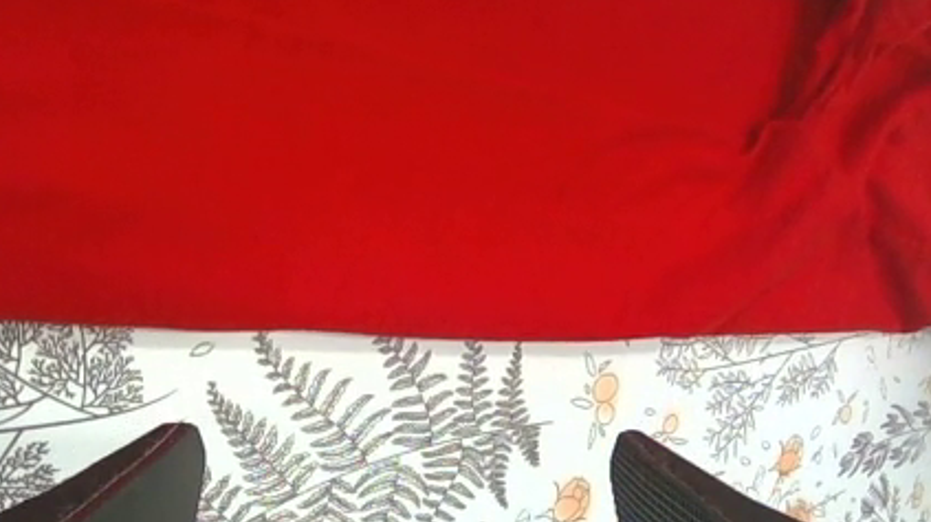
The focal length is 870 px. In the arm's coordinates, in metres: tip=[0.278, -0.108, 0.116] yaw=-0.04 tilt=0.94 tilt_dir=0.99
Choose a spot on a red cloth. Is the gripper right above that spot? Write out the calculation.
Red cloth: at (421, 69)
Spot straight below the gripper: (185, 370)
Offset right in the picture ≈ 0.071 m
Offset up in the picture ≈ 0.086 m
Picture right, in the arm's axes = (cos(yaw), sin(yaw)) = (cos(-0.04), sin(-0.04)) = (0.999, -0.040)
Picture up, in the arm's axes = (-sin(yaw), cos(yaw)) = (0.040, 0.999)
Move = offset right * picture right + offset up * picture up = 0.071 * (0.999, -0.040) + 0.086 * (0.040, 0.999) = (0.074, 0.083) m
Target = tip + move = (0.278, -0.108) + (0.074, 0.083) = (0.352, -0.025) m
Length of the move = sqrt(0.074^2 + 0.083^2) = 0.111 m
Lined up (within 0.02 m)? 0.111 >= 0.02, so no
